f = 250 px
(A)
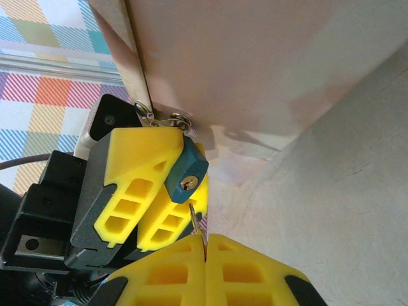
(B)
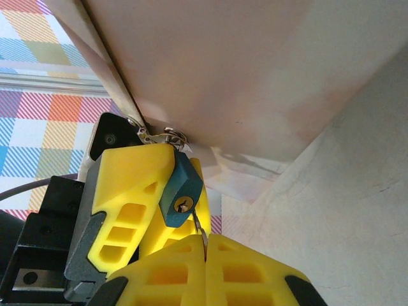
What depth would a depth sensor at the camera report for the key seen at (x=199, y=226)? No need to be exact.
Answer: 117 mm.
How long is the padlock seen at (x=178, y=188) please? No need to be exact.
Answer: 28 mm.
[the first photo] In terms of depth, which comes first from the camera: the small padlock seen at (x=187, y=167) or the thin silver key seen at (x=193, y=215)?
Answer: The small padlock.
